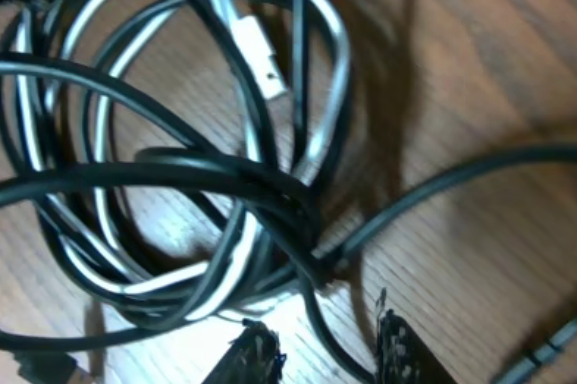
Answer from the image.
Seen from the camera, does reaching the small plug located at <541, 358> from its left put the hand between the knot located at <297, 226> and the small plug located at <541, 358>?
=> yes
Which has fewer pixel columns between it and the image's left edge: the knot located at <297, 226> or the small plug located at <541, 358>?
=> the knot
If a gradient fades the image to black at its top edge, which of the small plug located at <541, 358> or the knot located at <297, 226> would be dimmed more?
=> the knot
